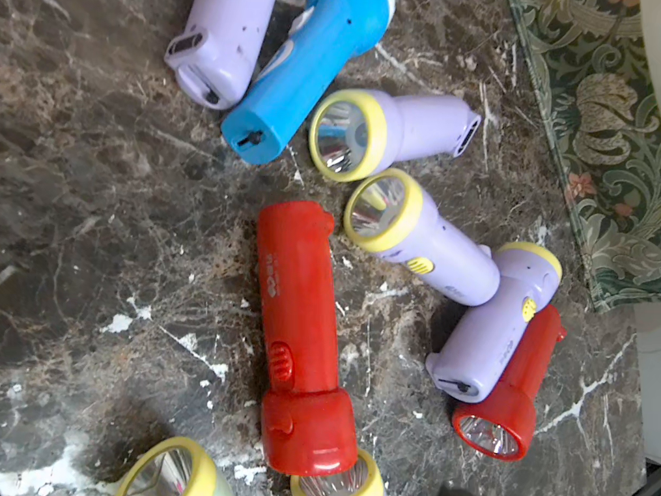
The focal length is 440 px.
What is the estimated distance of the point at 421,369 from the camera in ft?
1.058

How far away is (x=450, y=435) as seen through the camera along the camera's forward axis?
13.39 inches

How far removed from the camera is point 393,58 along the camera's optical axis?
33.0 cm

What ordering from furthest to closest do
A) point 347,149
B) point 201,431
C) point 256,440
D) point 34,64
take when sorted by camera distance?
point 347,149
point 256,440
point 201,431
point 34,64

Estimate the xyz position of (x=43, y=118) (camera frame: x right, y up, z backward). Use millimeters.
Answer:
(-118, 51, -161)

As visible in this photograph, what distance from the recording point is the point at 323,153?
10.18 inches

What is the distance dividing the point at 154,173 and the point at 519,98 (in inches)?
14.38

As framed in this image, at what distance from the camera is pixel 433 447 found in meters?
0.326

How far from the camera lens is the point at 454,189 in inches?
14.53

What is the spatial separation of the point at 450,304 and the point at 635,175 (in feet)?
0.730

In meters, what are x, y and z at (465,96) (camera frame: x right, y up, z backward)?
(0.100, 0.111, -0.391)

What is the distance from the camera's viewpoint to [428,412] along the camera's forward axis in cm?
32.4

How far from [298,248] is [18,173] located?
12.6 centimetres

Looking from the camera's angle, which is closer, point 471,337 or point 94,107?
point 94,107

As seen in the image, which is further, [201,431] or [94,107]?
[201,431]

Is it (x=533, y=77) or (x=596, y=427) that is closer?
(x=533, y=77)

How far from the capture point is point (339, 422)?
0.205m

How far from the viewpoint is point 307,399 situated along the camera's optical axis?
20.2 cm

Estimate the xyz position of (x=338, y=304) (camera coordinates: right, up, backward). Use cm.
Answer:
(0.3, -3.2, -27.3)

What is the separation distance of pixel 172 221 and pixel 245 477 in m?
0.127

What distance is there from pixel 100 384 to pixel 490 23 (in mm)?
417

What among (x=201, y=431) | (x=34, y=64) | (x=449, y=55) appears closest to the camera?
(x=34, y=64)

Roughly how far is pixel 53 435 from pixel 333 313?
136mm
